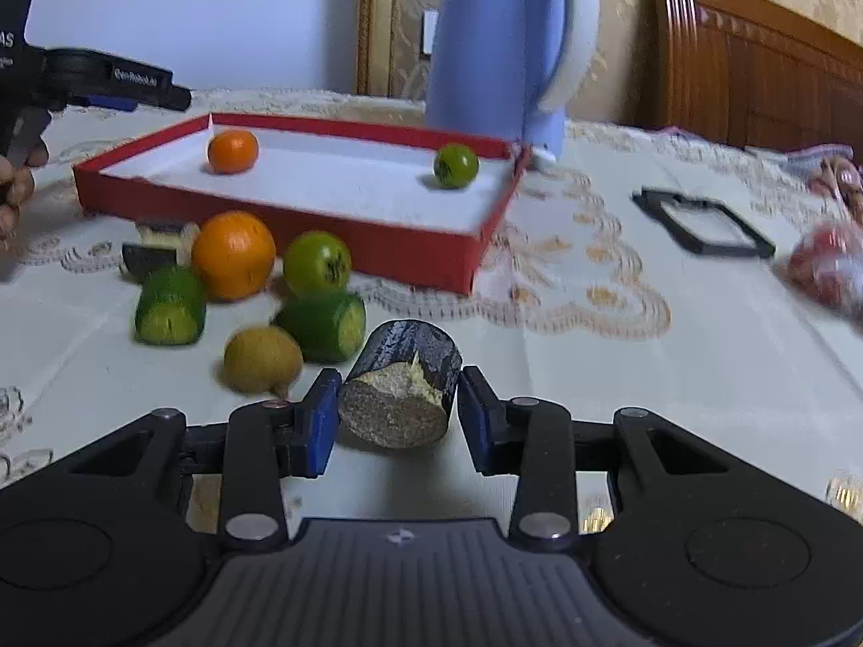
Question: Before the grasp: does the green round fruit at (455, 160) fit within a 2 centimetres grip aperture? Answer yes or no.
Answer: No

Question: What's the distance to the blue kettle at (517, 16) from the camera position? Round it. Don't use digits.
Answer: Forty-one centimetres

